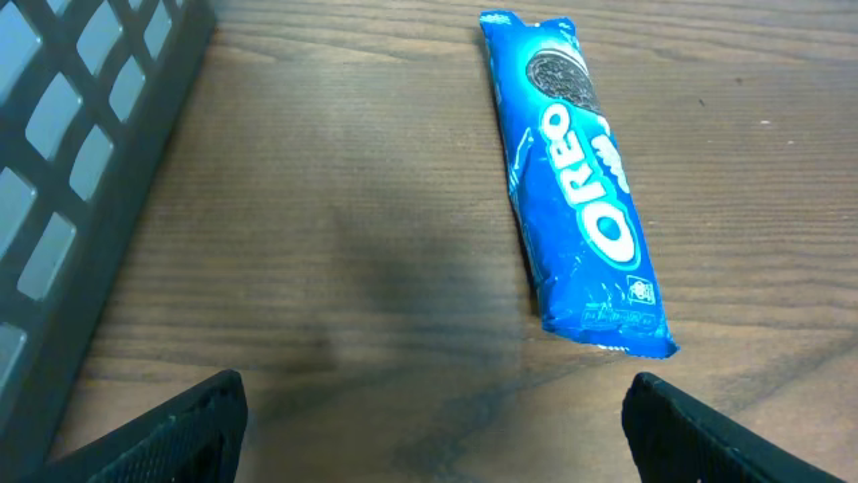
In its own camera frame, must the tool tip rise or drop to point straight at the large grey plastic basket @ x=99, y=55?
As shown by the wrist cam, the gripper reaches the large grey plastic basket in aim by moving up.

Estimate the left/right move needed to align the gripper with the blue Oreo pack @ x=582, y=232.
To be in line with the blue Oreo pack, the fingertips should slide 6.3 cm right.

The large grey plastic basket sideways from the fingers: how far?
The side-to-side move that centers the gripper on the large grey plastic basket is 11.2 cm left.

